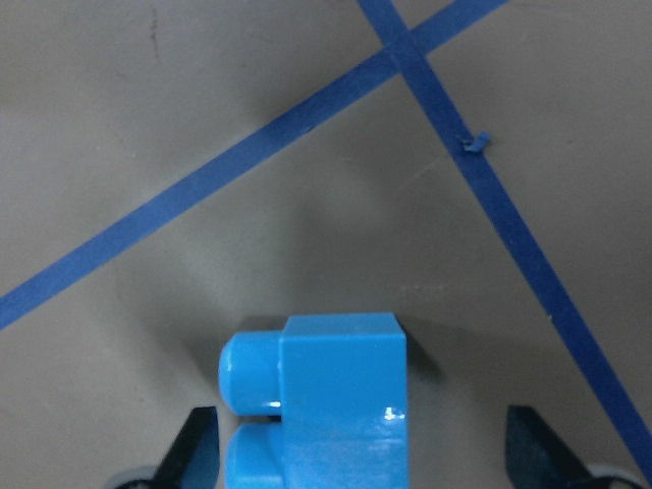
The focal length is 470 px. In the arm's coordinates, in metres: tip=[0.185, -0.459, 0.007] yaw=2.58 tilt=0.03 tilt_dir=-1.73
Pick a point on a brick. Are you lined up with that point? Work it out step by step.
Brick: pixel (321, 409)
Spot straight below the gripper: (365, 415)
Offset right in the image ≈ -0.014 m
Offset up in the image ≈ 0.011 m
Image right, in the arm's axes = (cos(yaw), sin(yaw)) = (cos(2.58), sin(2.58)) = (-0.846, 0.533)
Image up, in the arm's axes = (-sin(yaw), cos(yaw)) = (-0.533, -0.846)
Move = offset right * image right + offset up * image up = -0.014 * (-0.846, 0.533) + 0.011 * (-0.533, -0.846) = (0.006, -0.017) m
New position = tip + move = (0.185, -0.459) + (0.006, -0.017) = (0.191, -0.476) m
Length of the move = sqrt(0.006^2 + (-0.017)^2) = 0.018 m
Lined up (within 0.02 m)? 0.018 < 0.02, so yes
